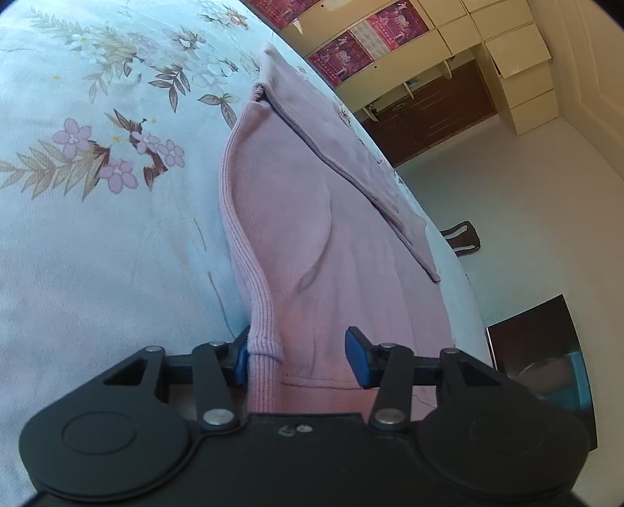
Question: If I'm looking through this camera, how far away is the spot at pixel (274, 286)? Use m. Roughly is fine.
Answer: 0.18 m

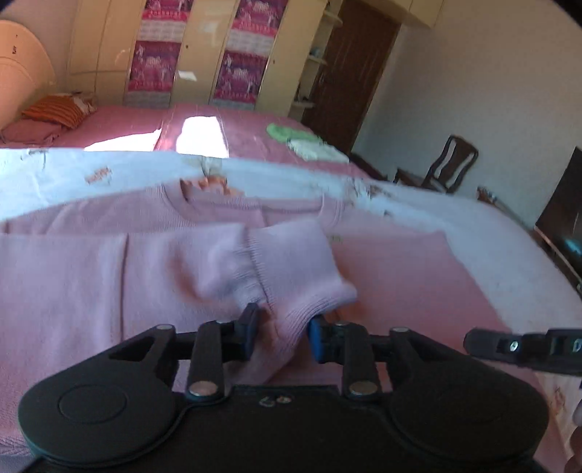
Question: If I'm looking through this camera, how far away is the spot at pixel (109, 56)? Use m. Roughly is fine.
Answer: 1.39 m

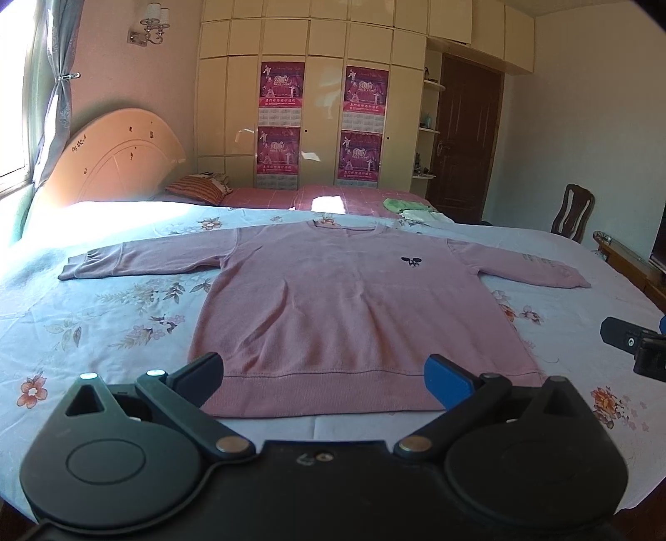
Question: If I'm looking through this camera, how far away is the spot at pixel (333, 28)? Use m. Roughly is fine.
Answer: 2.04 m

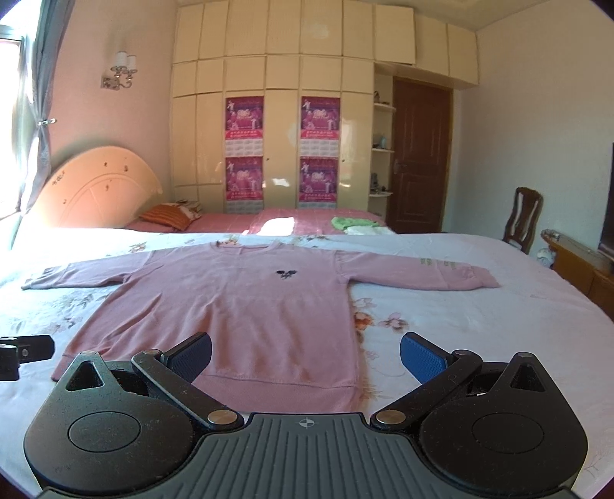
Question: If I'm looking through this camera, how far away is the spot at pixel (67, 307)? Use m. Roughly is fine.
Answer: 0.40 m

